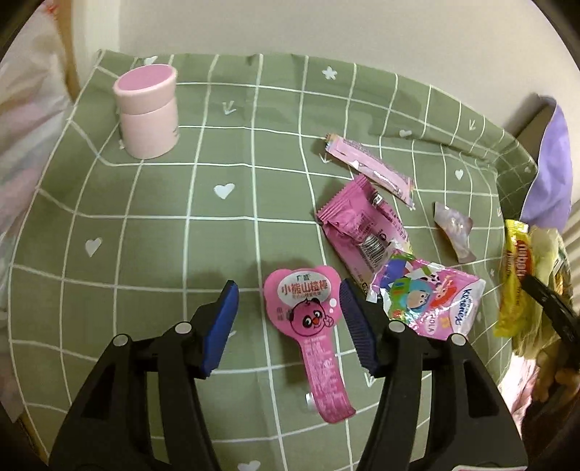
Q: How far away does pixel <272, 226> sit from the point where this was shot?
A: around 15.8 centimeters
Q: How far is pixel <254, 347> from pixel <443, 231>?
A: around 24.4 centimeters
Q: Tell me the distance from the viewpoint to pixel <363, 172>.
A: around 20.6 centimeters
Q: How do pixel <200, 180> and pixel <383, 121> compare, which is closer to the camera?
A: pixel <200, 180>
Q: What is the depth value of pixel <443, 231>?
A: around 22.3 centimeters
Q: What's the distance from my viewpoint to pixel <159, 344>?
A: around 6.3 centimeters
